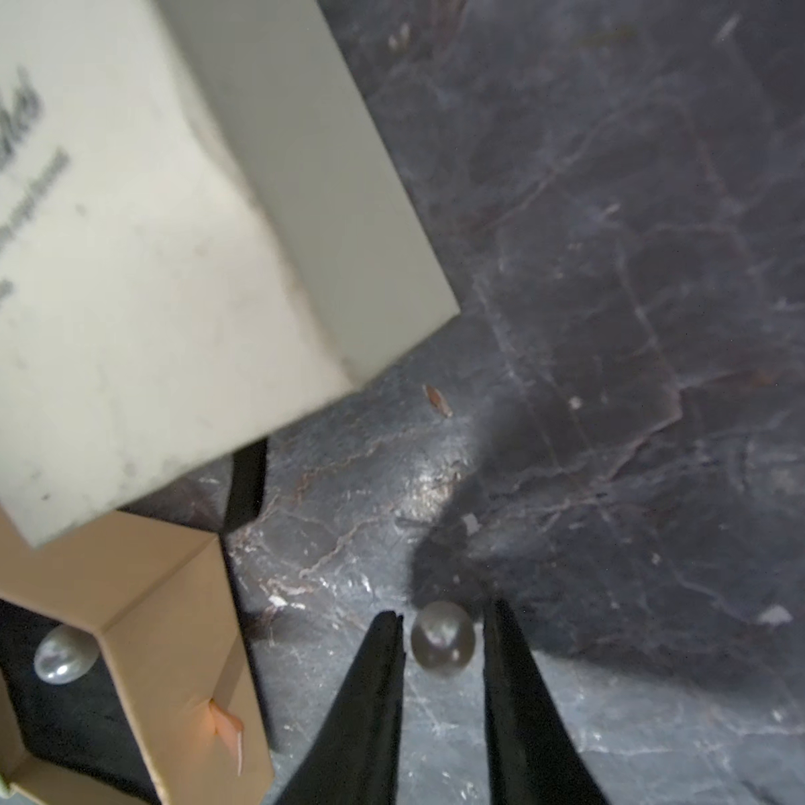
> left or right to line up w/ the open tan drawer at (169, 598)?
Left.
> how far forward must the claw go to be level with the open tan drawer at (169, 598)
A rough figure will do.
That'd be 1 cm.
